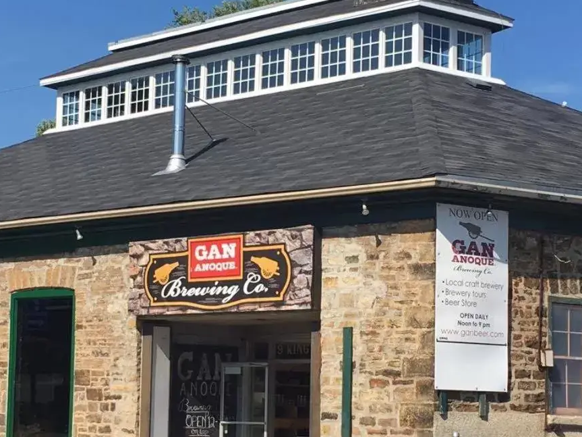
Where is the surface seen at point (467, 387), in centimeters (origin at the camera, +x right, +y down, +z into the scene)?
(222, 212, 1506)

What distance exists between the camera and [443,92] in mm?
20676

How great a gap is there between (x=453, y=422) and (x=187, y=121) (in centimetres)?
1089

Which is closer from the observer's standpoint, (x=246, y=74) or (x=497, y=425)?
(x=497, y=425)

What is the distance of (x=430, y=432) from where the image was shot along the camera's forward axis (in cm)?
1480

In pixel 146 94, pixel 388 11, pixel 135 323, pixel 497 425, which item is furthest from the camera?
pixel 146 94

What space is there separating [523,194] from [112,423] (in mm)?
7424

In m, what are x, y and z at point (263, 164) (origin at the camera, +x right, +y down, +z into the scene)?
(-0.43, -0.83, 18.45)

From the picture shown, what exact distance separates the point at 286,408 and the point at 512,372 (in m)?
5.10

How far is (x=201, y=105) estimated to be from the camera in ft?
82.1

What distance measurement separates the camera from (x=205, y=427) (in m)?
19.2

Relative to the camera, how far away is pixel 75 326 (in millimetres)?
19222

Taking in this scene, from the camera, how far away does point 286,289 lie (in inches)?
641

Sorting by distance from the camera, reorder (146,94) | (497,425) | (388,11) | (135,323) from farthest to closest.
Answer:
(146,94) → (388,11) → (135,323) → (497,425)

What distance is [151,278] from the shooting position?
59.1ft

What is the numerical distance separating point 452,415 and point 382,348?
123 centimetres

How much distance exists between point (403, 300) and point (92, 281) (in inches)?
235

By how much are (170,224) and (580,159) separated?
6.38 metres

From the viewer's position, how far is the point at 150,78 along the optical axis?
2667 cm

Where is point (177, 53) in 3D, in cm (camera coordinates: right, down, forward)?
(-238, -347, 2518)

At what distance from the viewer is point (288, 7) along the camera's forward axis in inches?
1030

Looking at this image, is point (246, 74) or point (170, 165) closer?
point (170, 165)

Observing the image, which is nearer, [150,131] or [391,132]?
[391,132]
